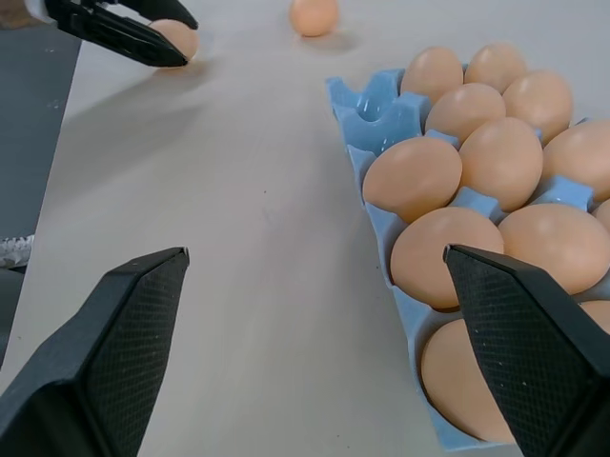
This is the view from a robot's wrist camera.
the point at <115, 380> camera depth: 2.4 in.
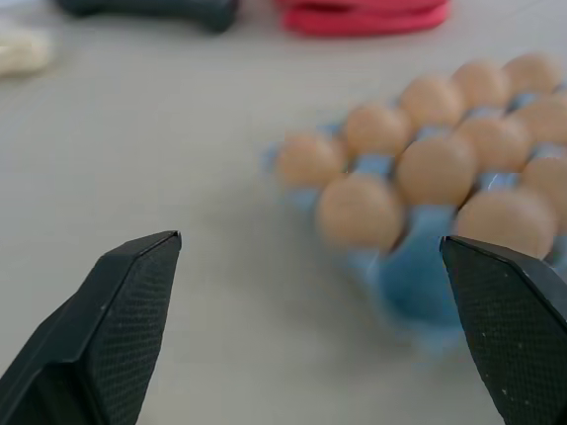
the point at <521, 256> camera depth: 3.0 in.
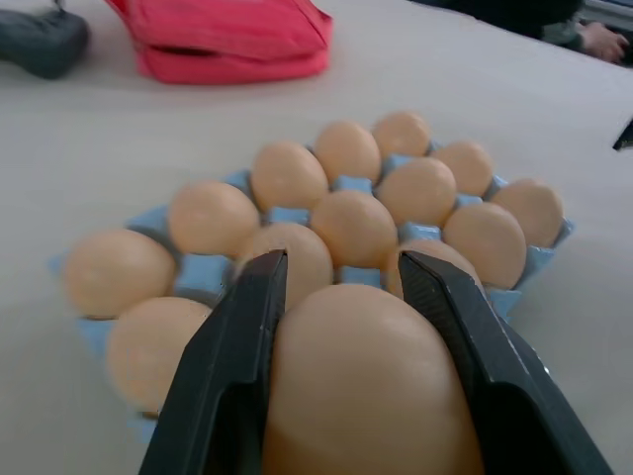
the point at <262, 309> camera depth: 2.8 in.
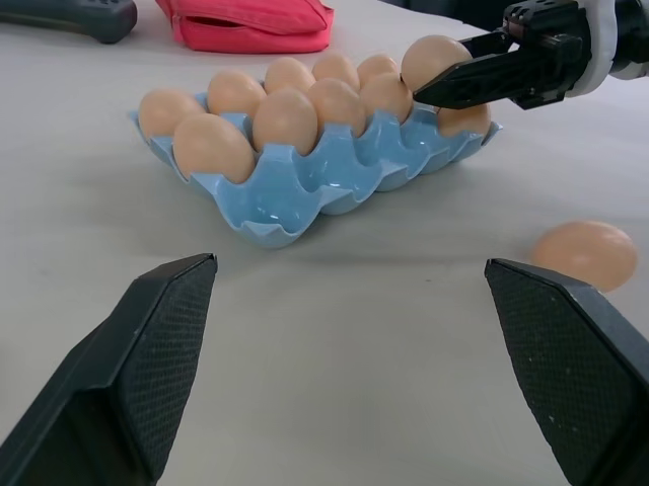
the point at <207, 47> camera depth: 17.5 in.
